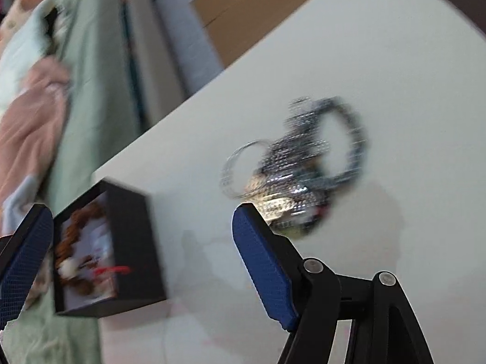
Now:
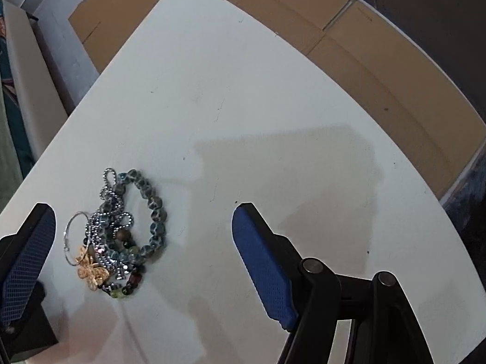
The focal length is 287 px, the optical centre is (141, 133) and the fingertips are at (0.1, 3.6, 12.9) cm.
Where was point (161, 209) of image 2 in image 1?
[361, 138]
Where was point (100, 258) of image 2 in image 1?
[280, 189]
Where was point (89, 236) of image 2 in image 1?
[268, 164]
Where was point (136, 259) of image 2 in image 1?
[331, 187]
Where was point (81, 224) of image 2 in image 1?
[254, 154]
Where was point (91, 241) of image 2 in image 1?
[271, 169]
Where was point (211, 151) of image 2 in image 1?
[418, 88]
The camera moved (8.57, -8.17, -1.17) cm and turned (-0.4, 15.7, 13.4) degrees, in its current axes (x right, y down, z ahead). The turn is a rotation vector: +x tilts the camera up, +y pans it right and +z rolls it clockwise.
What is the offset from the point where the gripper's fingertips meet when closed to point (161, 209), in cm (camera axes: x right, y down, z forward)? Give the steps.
Match in image 1: (361, 138)
Lens distortion: too large to triangulate
Depth ≈ 19.9 cm
Right of the camera = (x - centre x) · depth / focal length = (161 - 141) · 19.9 / 287 = 1.4 cm
Down from the camera = (y - centre y) · depth / focal length = (209 - 133) · 19.9 / 287 = 5.3 cm
Offset = (right, down, depth) - fingertips = (1.4, 5.3, 19.9) - (0.1, 3.6, 12.9) = (1.3, 1.7, 7.0) cm
Between the fingers? no
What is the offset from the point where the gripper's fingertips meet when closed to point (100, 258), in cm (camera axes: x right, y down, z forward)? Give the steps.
Match in image 1: (280, 189)
Lens distortion: too large to triangulate
Depth ≈ 21.7 cm
Right of the camera ≈ -3.3 cm
Down from the camera ≈ 10.2 cm
Offset = (right, down, depth) - fingertips = (-3.3, 10.2, 21.7) - (0.1, 3.6, 12.9) = (-3.4, 6.6, 8.8) cm
Between the fingers? no
